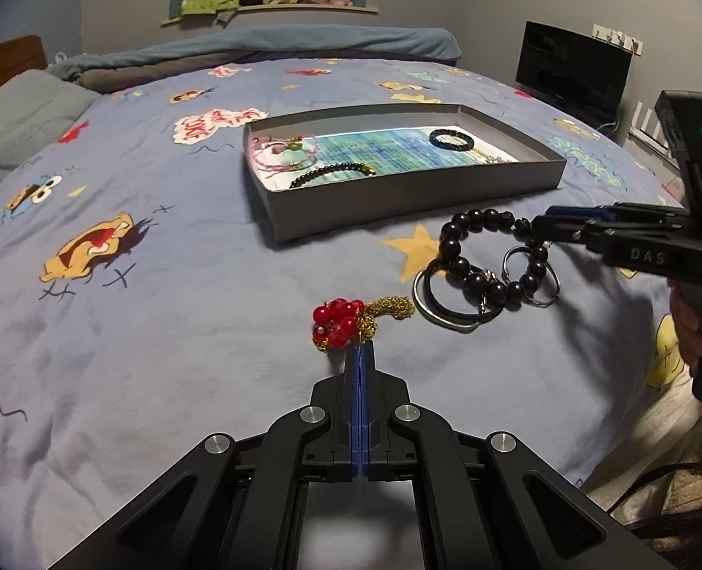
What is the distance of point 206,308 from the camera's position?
0.496 ft

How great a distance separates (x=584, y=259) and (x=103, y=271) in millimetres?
367

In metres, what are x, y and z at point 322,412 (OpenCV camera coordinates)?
(-0.008, 0.035, 0.080)

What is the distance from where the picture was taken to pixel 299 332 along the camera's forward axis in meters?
0.150

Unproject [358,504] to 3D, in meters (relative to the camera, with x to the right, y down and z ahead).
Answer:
(0.002, 0.089, 0.102)

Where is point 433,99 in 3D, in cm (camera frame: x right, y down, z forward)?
(16.4, -37.2, 51.9)

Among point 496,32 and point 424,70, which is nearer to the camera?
point 424,70

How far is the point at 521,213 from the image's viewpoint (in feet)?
0.751

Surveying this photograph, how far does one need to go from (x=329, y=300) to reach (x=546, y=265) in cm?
16.4

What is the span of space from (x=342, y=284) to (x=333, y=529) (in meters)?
0.126

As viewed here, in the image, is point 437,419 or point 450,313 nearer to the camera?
point 437,419

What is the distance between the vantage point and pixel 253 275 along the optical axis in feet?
0.561

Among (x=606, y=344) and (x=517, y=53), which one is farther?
(x=517, y=53)

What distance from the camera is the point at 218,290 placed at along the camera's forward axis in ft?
0.527

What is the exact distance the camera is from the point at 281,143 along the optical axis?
309 millimetres

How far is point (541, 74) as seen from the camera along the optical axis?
119.3 cm

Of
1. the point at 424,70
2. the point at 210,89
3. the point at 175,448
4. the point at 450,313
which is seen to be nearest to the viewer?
the point at 175,448

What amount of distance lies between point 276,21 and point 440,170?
2381 mm

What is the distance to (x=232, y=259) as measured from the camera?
17.9 centimetres

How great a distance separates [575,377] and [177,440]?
0.214m

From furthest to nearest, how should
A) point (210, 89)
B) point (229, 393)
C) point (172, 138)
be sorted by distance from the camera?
point (210, 89), point (172, 138), point (229, 393)

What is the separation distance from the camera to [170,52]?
74.9 centimetres

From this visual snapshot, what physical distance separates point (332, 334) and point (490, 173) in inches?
7.01
